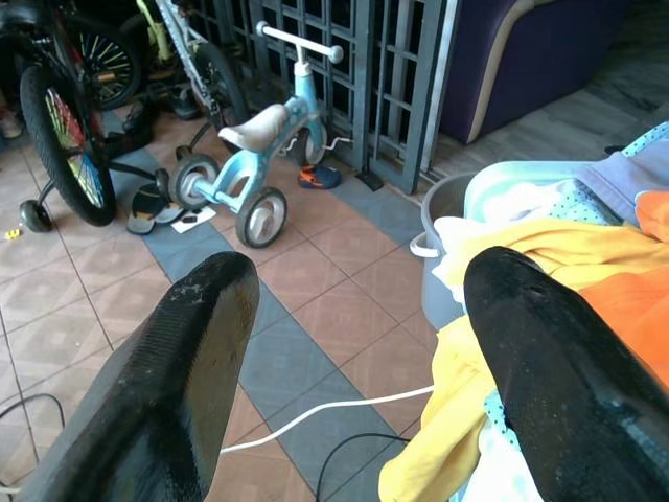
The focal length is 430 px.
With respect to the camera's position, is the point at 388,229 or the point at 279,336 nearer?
the point at 279,336

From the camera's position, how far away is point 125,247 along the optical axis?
1171 mm

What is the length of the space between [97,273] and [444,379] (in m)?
1.080

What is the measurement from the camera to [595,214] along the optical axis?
0.281 m

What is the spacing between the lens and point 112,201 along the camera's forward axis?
4.047 ft

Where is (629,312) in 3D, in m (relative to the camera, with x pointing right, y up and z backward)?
(0.131, -0.027, -0.188)

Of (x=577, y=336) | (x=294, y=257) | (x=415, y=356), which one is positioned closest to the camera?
(x=577, y=336)

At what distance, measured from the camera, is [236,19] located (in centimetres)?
159.9

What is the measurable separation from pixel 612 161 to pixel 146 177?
1.220 meters

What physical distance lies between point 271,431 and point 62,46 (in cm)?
117.0

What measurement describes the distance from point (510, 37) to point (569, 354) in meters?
1.406

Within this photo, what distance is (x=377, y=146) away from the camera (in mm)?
1295

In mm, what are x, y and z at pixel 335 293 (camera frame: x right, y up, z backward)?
(-6, -105, -1058)

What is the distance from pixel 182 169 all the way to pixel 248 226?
0.924ft

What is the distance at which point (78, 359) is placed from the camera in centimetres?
94.4

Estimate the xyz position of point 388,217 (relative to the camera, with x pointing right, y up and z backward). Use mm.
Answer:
(148, 99, -1241)

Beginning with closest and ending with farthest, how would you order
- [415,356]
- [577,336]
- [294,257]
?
[577,336] < [415,356] < [294,257]

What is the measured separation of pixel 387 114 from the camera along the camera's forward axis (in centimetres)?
123.1

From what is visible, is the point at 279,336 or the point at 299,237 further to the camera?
the point at 299,237

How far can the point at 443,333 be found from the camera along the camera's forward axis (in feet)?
0.938

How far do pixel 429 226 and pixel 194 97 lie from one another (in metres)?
1.212

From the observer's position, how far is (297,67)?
117.9 centimetres

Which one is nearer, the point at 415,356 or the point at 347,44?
the point at 415,356
